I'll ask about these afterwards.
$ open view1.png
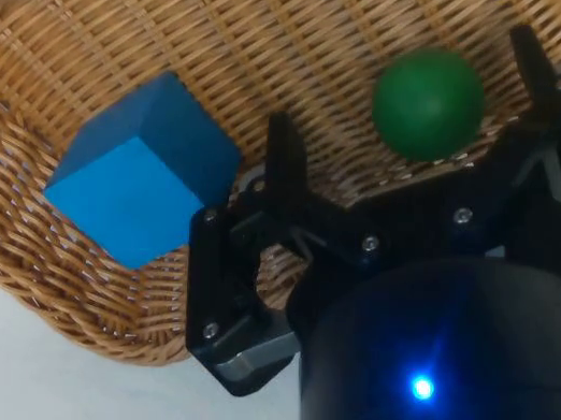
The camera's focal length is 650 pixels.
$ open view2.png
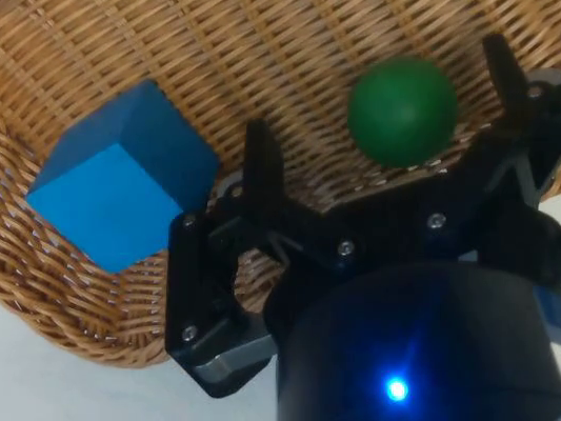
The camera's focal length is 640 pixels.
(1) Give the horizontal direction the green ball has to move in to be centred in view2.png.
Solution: left
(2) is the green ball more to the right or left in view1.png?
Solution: right
